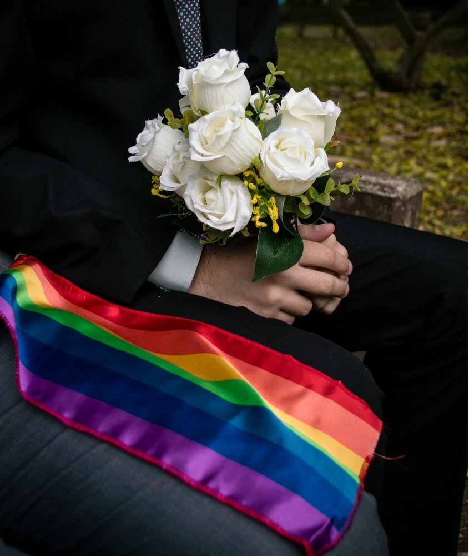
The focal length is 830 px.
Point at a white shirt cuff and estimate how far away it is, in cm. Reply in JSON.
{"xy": [177, 263], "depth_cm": 94.5}
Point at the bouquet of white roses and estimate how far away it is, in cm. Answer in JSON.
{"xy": [243, 159], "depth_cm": 82.4}
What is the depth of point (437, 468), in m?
1.08
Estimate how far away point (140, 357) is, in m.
0.83
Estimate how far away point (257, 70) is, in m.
1.09
